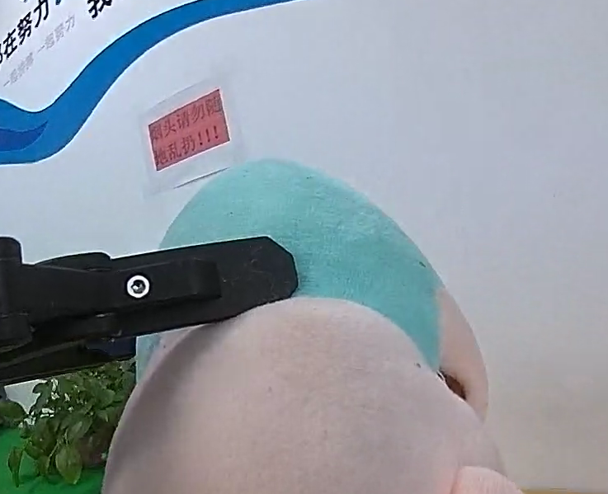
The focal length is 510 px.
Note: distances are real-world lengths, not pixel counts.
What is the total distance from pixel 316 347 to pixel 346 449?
0.020m

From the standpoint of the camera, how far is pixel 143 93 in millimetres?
1181

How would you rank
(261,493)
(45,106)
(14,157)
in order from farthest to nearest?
1. (14,157)
2. (45,106)
3. (261,493)

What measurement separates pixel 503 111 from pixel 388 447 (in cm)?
77.6

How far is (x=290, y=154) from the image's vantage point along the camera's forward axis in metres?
0.977

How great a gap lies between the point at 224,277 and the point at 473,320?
78.1 centimetres

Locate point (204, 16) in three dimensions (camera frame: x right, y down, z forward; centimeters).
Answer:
(-20.7, -53.8, 105.4)

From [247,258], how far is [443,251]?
0.768 m

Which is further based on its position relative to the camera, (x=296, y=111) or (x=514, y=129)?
(x=296, y=111)

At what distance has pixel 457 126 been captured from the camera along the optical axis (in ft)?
2.607

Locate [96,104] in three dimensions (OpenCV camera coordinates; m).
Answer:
(-0.545, -0.422, 1.283)

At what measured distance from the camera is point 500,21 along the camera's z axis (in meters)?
0.726

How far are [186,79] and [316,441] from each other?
3.715 feet

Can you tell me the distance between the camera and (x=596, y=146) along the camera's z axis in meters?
0.674

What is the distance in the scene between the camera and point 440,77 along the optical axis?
797 mm

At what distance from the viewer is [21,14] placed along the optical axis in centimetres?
145.4

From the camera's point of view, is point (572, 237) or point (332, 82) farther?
point (332, 82)

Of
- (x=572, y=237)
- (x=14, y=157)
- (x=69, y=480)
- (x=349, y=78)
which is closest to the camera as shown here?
(x=572, y=237)

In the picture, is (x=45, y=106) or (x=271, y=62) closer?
(x=271, y=62)

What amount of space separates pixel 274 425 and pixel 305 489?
1.2 centimetres

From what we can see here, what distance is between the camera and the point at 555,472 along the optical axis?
75.0 cm

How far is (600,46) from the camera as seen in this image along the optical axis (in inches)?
25.34

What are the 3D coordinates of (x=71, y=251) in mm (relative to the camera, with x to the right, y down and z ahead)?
(-697, -17, 1432)
